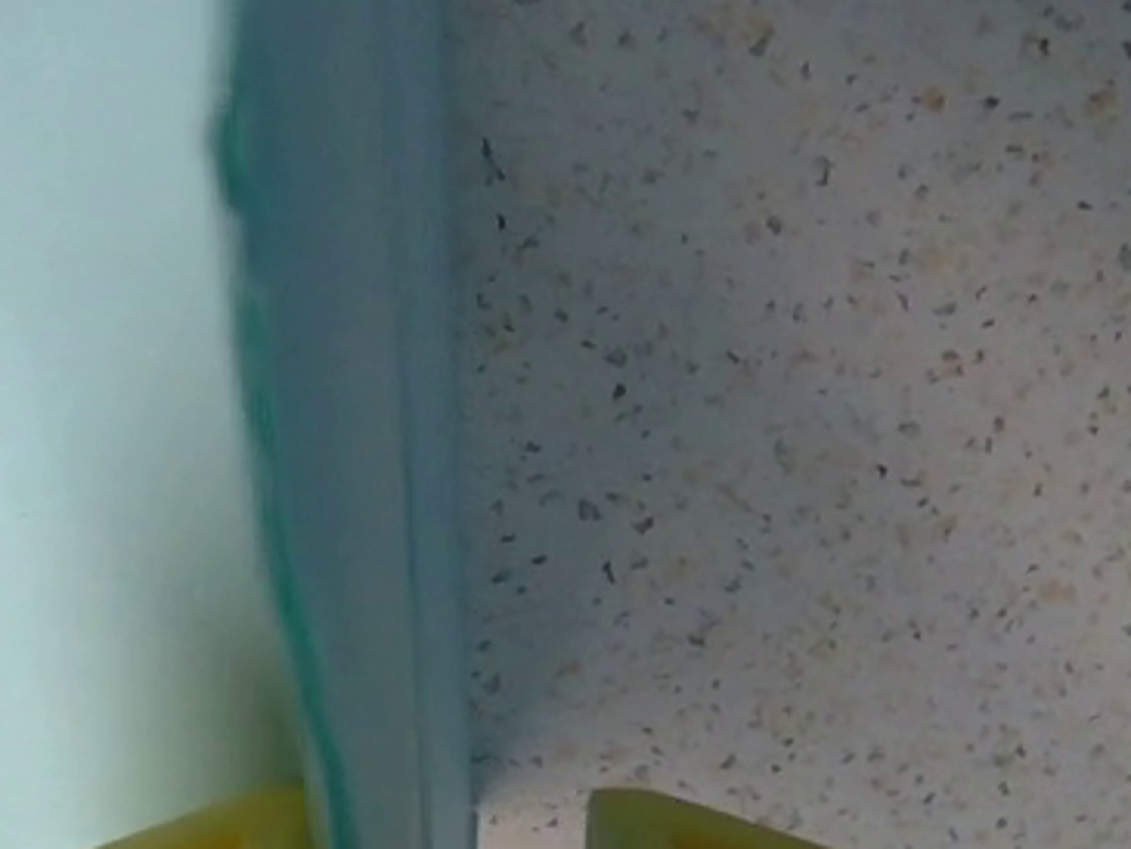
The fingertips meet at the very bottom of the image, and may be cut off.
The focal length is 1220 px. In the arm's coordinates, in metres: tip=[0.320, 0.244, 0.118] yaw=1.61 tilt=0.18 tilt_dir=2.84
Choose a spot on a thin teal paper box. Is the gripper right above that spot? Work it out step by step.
Thin teal paper box: at (106, 54)
Where the gripper would land: (407, 439)
Error right in the picture ≈ -0.021 m
Error up in the picture ≈ 0.059 m
Picture right, in the arm's axes = (cos(yaw), sin(yaw)) = (cos(1.61), sin(1.61)) = (-0.039, 0.999)
Picture up, in the arm's axes = (-sin(yaw), cos(yaw)) = (-0.999, -0.039)
Move = error right × picture right + error up × picture up = -0.021 × (-0.039, 0.999) + 0.059 × (-0.999, -0.039) = (-0.058, -0.023) m
New position = tip + move = (0.320, 0.244) + (-0.058, -0.023) = (0.262, 0.221) m
Distance to move = √((-0.058)² + (-0.023)²) = 0.062 m
Lined up (within 0.02 m)? 0.062 ≥ 0.02, so no
